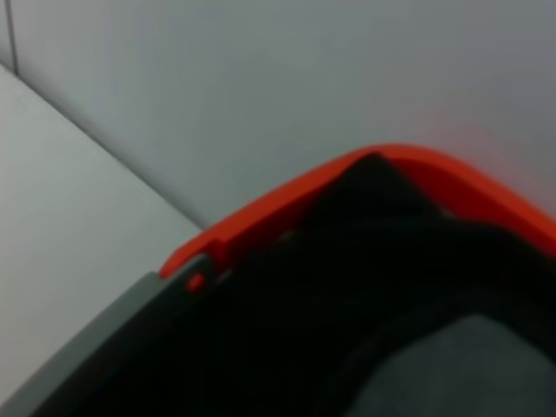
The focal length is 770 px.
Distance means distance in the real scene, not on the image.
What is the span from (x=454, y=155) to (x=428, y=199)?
0.031m

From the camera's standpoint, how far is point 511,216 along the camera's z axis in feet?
1.191

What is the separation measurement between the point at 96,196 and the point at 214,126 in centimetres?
12.1

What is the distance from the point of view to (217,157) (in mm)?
503

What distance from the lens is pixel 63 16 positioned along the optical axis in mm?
523

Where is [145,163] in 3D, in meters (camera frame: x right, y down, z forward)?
(-0.097, -0.033, 0.563)

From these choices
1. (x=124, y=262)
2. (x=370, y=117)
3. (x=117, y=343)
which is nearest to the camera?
(x=117, y=343)

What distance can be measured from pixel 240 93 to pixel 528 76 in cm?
17.6

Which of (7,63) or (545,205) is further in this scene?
(7,63)

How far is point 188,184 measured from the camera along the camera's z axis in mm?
542

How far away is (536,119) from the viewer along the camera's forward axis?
0.342 meters

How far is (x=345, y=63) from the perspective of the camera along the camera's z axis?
38.9 centimetres

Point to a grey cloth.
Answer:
[466,412]

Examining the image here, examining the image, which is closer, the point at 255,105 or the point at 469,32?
the point at 469,32

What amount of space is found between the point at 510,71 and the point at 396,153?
0.218ft

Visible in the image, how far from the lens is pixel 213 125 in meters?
0.485

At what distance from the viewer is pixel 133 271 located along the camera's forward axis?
0.518 metres

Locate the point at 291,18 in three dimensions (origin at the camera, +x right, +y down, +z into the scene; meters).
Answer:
(0.007, -0.097, 0.394)
